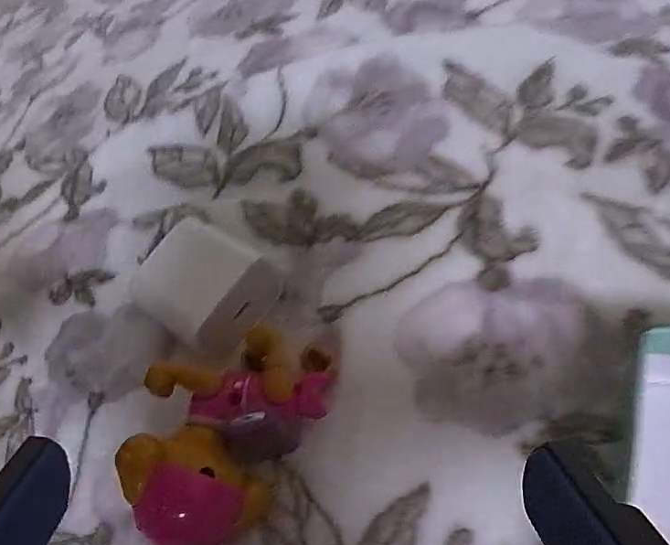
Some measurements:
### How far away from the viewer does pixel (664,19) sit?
roughly 24.1 cm

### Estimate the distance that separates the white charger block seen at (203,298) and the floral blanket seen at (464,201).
roughly 10.5 cm

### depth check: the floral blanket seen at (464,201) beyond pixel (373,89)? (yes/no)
no

